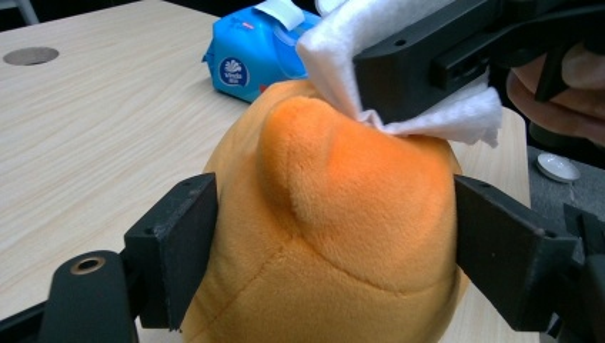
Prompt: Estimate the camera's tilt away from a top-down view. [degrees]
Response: approximately 47 deg

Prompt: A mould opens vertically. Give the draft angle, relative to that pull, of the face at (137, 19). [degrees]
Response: approximately 90 deg

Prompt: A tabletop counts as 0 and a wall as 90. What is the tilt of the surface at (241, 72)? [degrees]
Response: approximately 83 deg

